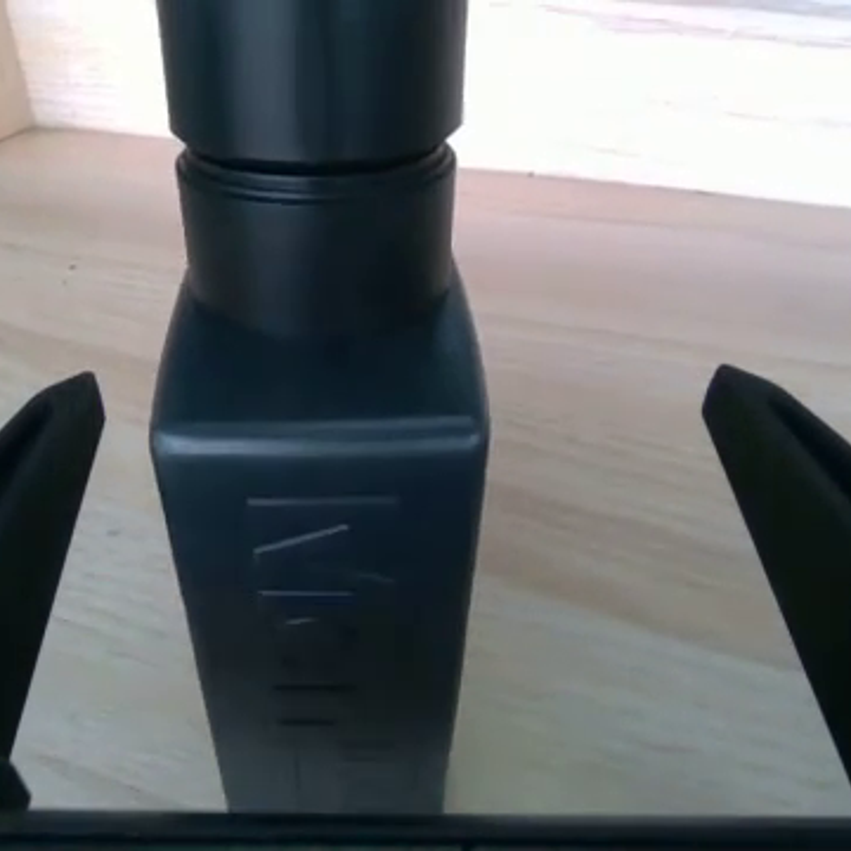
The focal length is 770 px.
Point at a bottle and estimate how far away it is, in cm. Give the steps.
Location: (320, 495)
Edge pixels: (154, 406), (488, 406)
Span in the image = 488 - 154 = 334 px
True span: about 3.2 cm
Distance from the camera = focal length * true span / span in the image = 770 * 3.2 / 334 = 7.4 cm
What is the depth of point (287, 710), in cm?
9.6
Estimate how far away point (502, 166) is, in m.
0.394
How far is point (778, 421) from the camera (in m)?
0.102
